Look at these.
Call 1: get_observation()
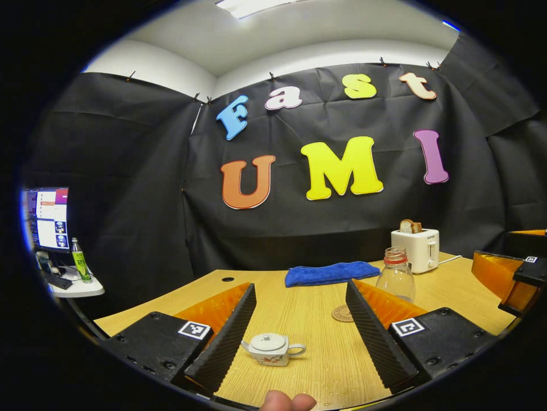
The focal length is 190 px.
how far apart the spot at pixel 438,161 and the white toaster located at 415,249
534 millimetres

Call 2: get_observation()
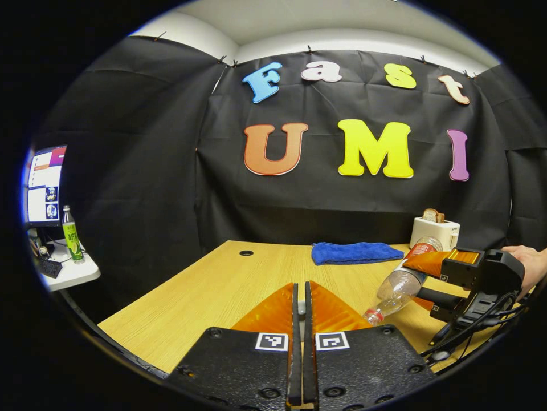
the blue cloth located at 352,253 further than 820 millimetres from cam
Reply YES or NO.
NO

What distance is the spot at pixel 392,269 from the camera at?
471 millimetres

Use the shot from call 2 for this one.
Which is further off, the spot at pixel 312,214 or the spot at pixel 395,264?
the spot at pixel 312,214

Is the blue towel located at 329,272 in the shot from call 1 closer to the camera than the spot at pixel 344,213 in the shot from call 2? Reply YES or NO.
YES

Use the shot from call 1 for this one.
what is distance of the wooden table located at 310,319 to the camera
346 millimetres

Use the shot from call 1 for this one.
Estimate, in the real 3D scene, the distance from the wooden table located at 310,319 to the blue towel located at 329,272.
289 millimetres

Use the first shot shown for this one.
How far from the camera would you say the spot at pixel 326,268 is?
659 millimetres

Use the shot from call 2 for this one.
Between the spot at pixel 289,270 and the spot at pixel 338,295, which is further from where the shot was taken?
the spot at pixel 289,270

